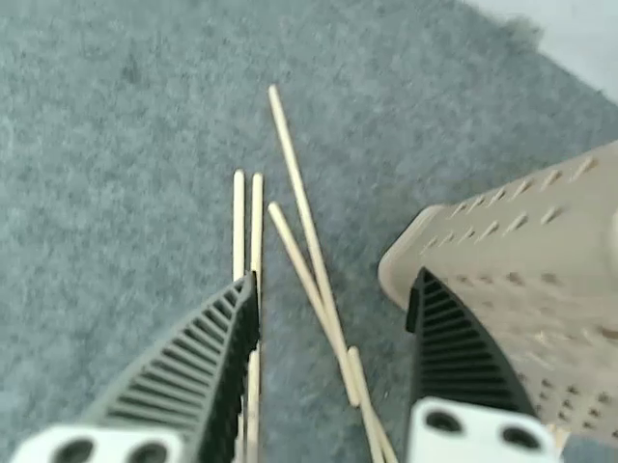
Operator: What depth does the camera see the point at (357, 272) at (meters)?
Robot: 0.266
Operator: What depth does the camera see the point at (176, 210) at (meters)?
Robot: 0.244
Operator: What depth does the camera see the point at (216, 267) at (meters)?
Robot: 0.243
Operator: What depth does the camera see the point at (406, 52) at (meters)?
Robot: 0.314
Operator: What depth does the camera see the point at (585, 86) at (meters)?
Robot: 0.356
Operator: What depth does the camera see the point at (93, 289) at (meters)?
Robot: 0.224
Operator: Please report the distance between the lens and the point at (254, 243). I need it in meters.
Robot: 0.252
